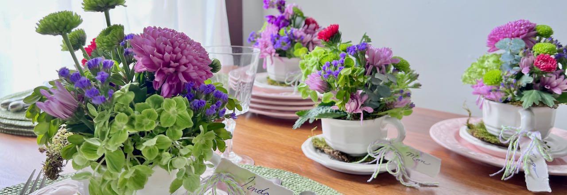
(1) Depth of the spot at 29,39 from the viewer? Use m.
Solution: 1.209 meters from the camera.
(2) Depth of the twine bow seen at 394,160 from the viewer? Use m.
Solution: 0.868 meters from the camera.
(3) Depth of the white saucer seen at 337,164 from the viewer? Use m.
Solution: 0.880 meters from the camera.
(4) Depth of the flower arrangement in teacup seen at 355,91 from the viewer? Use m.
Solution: 0.872 meters from the camera.
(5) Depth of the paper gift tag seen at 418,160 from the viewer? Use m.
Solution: 0.867 meters from the camera.
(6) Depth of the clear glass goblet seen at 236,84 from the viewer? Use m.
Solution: 0.917 meters from the camera.
